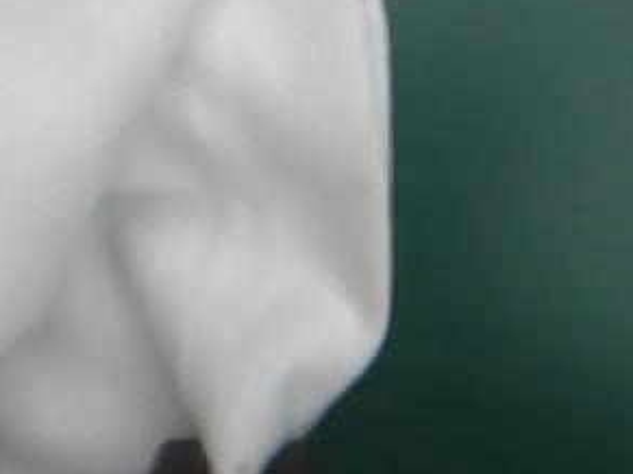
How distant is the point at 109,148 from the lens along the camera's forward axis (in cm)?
12.8

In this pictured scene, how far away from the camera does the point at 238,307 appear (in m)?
0.12

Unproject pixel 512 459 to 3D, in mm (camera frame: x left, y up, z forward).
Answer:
(-24, -28, 136)

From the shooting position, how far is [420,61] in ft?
0.42

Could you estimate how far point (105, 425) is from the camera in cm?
13.0

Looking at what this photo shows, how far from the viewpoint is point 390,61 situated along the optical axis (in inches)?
5.10

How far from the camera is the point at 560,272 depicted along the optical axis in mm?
132

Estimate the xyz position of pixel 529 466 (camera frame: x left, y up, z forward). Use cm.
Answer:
(-2.6, -2.8, 13.6)

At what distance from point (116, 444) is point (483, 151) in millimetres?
57

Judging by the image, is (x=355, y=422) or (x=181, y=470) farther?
(x=355, y=422)

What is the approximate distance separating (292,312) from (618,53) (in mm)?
48

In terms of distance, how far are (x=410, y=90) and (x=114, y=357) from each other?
4.9cm

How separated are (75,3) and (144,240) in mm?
30

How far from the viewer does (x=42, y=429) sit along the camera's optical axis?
13.1cm

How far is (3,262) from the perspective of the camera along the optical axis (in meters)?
0.13

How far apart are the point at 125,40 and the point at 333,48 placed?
2.5 centimetres

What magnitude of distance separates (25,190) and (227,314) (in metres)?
0.03

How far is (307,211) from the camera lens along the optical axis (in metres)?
0.13

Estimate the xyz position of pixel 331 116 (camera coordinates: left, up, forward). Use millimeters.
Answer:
(-2, 14, 125)
